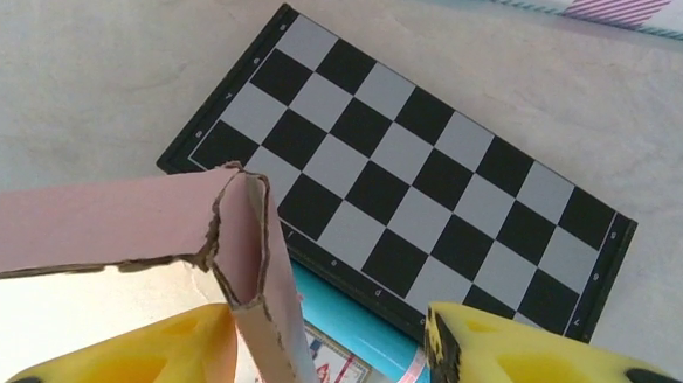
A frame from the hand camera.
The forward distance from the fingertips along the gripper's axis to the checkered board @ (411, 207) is 24 cm.
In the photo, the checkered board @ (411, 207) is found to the right of the gripper.
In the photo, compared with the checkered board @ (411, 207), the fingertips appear lower.
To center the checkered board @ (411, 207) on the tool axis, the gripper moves 7 cm right and 13 cm down.
